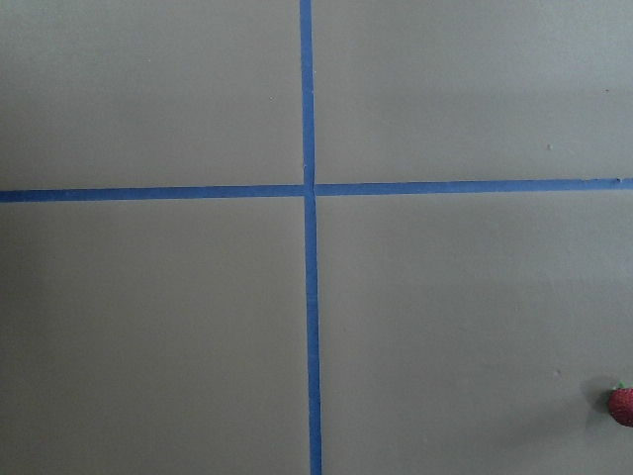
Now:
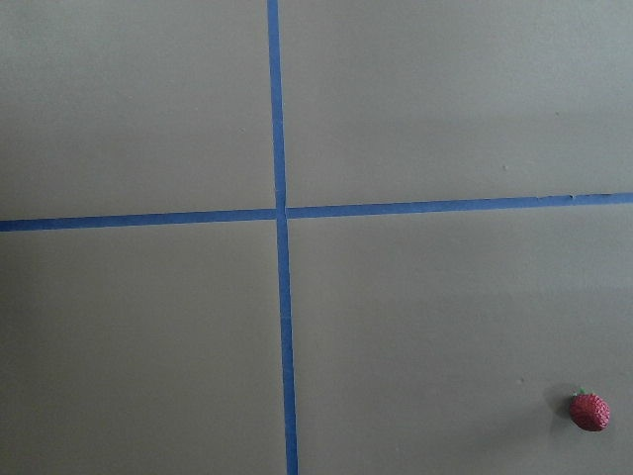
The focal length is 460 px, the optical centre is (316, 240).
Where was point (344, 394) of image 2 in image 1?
[372, 382]
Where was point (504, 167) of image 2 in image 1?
[549, 147]
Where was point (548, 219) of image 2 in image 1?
[593, 203]
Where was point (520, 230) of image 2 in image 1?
[563, 214]
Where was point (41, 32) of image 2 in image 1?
out of view
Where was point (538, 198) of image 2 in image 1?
[583, 180]
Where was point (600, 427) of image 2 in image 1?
out of view
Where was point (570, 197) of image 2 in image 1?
[617, 180]
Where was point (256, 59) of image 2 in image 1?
[286, 23]
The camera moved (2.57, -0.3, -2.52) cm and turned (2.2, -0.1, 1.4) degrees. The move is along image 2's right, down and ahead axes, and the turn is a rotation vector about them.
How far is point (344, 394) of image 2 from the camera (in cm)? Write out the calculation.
In image 1: (372, 382)
Lens distortion: small
Corrected for the turn = (372, 382) rotated by (-2.2, 0.1, -1.4) degrees = (377, 400)
Parallax in x = 377 - 344 = 33 px
Pixels from centre = 377 - 316 = 61 px
Depth = (focal length * move right - pixels from centre * move ahead) / parallax = (460 * 2.57 - 61 * (-2.52)) / 33 = (1182.2 - (-153.72)) / 33 = 1335.92 / 33 = 40.5 cm
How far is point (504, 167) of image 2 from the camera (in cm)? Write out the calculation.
In image 1: (549, 147)
Lens distortion: small
Corrected for the turn = (549, 147) rotated by (-2.2, 0.1, -1.4) degrees = (546, 160)
Parallax in x = 546 - 504 = 42 px
Pixels from centre = 546 - 316 = 230 px
Depth = (focal length * move right - pixels from centre * move ahead) / parallax = (460 * 2.57 - 230 * (-2.52)) / 42 = (1182.2 - (-579.6)) / 42 = 1761.8 / 42 = 41.9 cm
